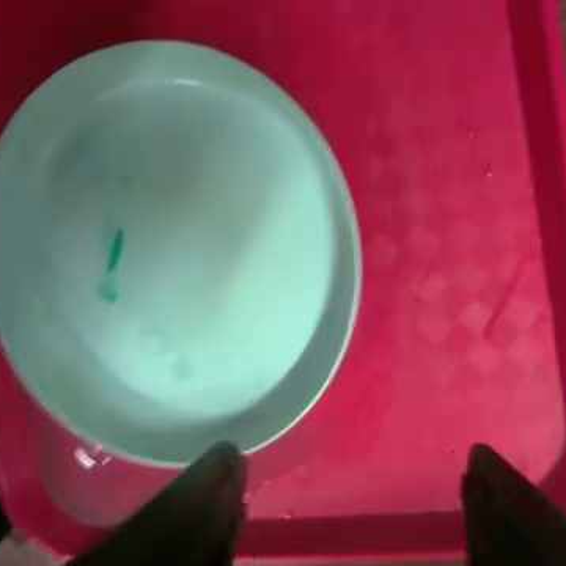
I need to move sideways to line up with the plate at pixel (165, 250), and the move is 88 mm left.
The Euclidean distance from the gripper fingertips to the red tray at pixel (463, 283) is 135 mm.
